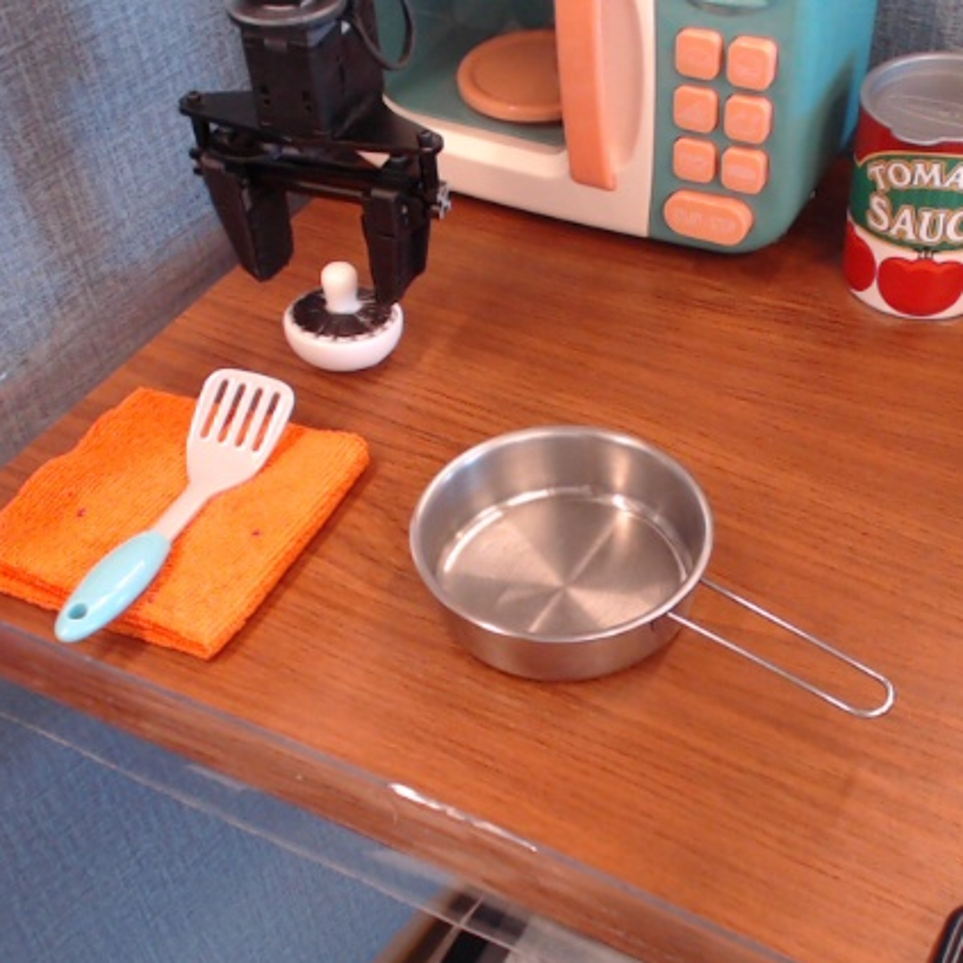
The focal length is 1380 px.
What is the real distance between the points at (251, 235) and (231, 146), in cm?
3.4
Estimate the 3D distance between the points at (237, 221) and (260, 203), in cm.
1.4
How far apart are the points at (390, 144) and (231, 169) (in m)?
0.066
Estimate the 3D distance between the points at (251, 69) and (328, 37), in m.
0.030
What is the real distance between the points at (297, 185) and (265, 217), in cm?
2.8
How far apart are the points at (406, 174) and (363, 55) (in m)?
0.046
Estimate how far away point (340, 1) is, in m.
0.460
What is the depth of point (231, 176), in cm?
50.6
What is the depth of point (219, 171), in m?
0.506
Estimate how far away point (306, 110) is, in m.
0.478
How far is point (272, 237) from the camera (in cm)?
54.0
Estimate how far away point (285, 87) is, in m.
0.475
